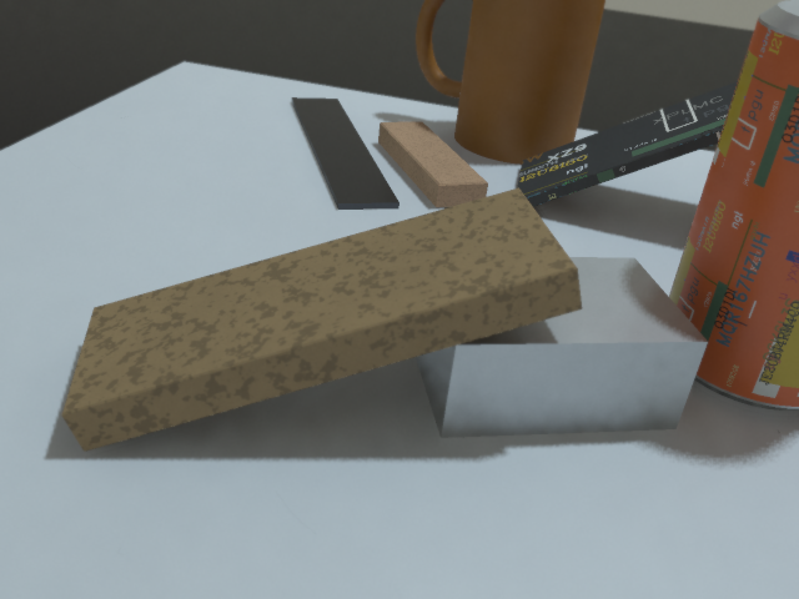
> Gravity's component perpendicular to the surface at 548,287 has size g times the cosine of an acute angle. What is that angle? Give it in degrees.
90°
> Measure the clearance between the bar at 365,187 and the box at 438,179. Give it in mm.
10 millimetres
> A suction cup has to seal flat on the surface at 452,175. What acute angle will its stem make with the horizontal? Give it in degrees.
90°
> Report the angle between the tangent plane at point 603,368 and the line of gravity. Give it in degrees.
0°
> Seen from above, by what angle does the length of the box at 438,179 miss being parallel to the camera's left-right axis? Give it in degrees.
70°
